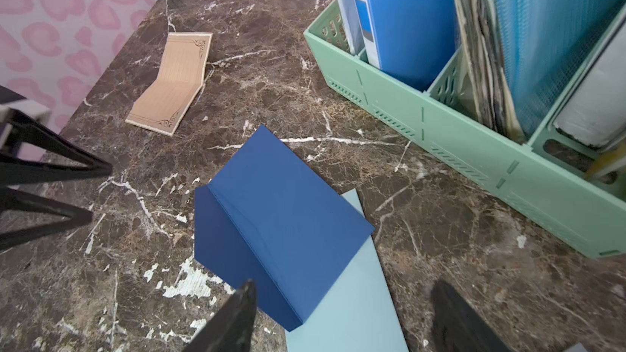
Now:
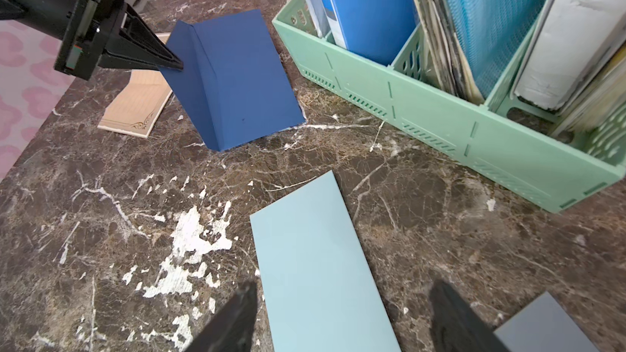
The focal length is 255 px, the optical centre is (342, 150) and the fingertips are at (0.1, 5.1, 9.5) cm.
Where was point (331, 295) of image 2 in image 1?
[350, 318]
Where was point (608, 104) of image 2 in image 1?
out of view
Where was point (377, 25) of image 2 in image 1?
[413, 47]
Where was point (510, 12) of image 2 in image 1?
[561, 46]
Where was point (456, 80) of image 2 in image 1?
[496, 113]
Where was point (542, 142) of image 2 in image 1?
[588, 191]
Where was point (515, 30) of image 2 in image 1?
[562, 63]
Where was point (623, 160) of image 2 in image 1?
out of view
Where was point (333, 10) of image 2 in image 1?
[371, 31]
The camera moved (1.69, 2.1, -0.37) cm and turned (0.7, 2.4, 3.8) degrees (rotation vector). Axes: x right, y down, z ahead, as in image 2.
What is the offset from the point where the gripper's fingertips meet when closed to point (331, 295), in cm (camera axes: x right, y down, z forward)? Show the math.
Same point in image 1: (350, 318)
Lens distortion: small, but non-square pixels can throw off triangulation
Depth: about 24.2 cm
Right of the camera: about -1.0 cm
Down from the camera: about 12.9 cm
Offset = (right, down, depth) - fingertips = (-1.0, 12.9, 24.2) - (0.1, 5.1, 9.5) = (-1.1, 7.8, 14.7) cm
If I closed now, would that point be between the fingertips? no
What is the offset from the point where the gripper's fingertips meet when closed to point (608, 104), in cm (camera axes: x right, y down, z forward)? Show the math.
Same point in image 1: out of view, so can't triangulate
Depth: about 19.6 cm
Right of the camera: about 20.6 cm
Down from the camera: about -3.3 cm
Offset = (right, down, depth) - fingertips = (20.6, -3.3, 19.6) - (0.1, 5.1, 9.5) = (20.5, -8.4, 10.1) cm
If I closed now, would that point be between the fingertips? no
